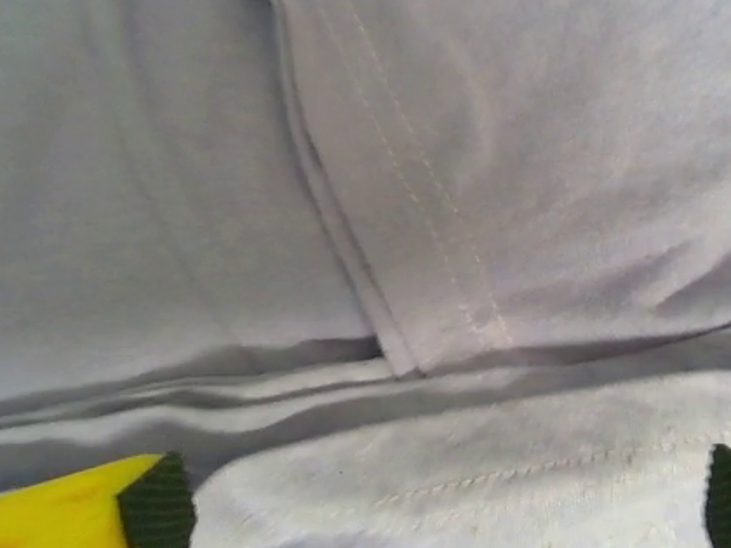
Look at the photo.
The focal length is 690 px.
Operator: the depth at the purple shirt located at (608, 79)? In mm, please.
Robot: 159 millimeters
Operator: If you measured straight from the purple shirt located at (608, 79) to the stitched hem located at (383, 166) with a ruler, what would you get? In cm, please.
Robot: 6.0 centimeters
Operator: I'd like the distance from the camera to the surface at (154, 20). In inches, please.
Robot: 5.7 inches
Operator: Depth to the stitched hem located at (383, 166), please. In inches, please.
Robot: 6.0 inches
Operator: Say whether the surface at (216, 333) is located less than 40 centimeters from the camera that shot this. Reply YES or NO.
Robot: YES
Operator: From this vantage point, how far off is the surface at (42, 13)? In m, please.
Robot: 0.141 meters
